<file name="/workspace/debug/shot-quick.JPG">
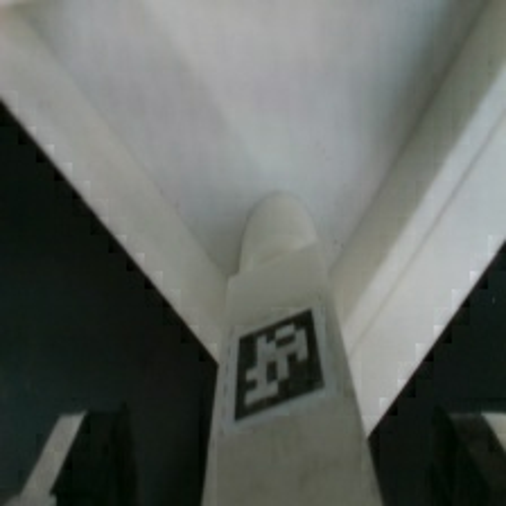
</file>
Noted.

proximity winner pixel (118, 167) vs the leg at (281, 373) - the leg at (281, 373)
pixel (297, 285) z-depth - 4.0 in
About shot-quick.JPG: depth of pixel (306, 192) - 5.7 in
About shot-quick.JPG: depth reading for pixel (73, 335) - 6.4 in
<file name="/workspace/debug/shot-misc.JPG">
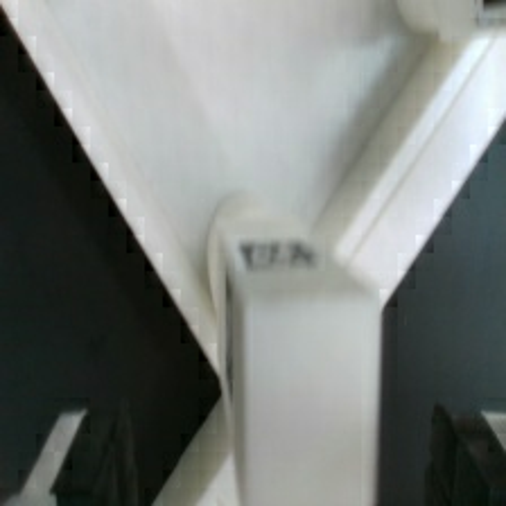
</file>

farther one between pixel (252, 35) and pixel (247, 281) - pixel (252, 35)
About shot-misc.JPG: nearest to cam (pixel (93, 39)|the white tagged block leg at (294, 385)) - the white tagged block leg at (294, 385)
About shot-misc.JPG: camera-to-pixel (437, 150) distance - 6.1 in
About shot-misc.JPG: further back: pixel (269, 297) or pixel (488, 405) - pixel (488, 405)
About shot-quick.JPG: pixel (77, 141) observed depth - 4.6 in
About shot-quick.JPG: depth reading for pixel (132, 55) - 5.2 in
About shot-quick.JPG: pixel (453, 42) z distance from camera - 5.2 in
